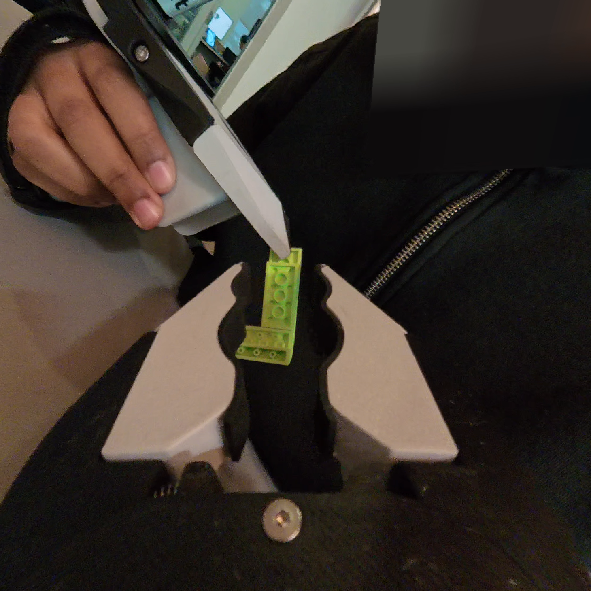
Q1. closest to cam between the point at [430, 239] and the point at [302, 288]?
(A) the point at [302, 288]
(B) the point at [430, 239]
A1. B

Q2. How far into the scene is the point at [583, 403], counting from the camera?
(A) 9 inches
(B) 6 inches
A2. B

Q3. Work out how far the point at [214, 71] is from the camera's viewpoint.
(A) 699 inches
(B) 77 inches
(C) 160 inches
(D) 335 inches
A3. C

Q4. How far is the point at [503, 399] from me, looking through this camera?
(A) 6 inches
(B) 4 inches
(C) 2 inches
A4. A

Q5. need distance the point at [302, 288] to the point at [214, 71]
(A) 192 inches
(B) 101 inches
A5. A

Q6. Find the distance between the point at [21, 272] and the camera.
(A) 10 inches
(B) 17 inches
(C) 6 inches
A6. C

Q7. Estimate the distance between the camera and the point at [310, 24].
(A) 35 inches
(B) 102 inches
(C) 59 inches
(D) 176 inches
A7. B

